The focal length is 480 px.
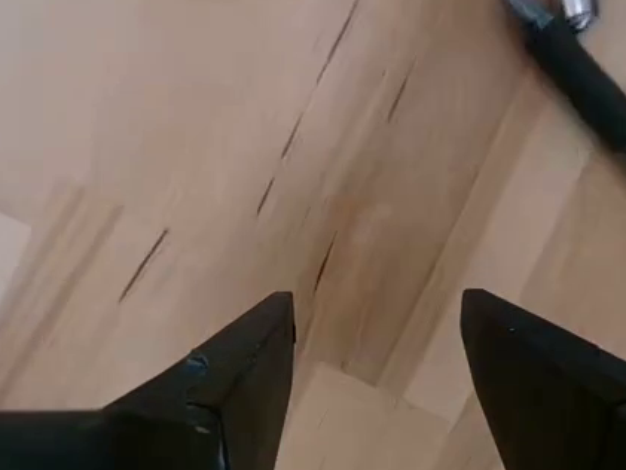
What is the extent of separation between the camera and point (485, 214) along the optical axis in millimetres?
135

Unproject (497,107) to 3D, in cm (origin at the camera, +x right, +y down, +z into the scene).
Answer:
(5.2, -3.6, 13.3)

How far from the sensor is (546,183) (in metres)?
0.134

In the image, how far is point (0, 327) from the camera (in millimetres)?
140

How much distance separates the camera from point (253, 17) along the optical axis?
132 mm

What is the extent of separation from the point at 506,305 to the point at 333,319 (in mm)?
57

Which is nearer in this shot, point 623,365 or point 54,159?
point 623,365

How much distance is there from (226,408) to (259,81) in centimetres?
9.6

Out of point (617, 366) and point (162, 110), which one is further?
point (162, 110)

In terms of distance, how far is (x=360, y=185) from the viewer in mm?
135

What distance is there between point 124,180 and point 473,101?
0.100 m

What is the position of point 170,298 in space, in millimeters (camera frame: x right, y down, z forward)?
(-40, 18, 139)

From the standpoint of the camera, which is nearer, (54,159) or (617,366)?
(617,366)

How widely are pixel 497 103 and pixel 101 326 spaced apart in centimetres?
12.9

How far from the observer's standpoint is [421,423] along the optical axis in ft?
0.459

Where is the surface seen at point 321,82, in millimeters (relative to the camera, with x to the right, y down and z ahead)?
(3, -42, 133)

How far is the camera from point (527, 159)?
0.134 metres

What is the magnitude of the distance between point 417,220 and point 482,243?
0.020 metres

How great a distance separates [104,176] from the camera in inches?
5.38

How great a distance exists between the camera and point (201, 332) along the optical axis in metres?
0.139
